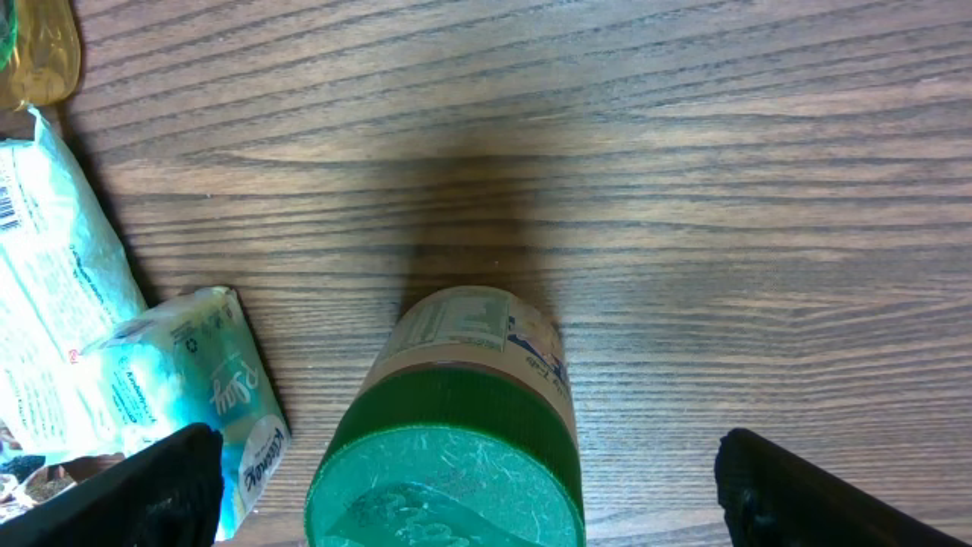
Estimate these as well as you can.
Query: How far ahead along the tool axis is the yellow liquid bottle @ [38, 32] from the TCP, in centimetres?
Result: 9.4 centimetres
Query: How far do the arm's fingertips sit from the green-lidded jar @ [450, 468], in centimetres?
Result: 1.0 centimetres
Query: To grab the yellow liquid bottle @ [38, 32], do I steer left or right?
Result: Left
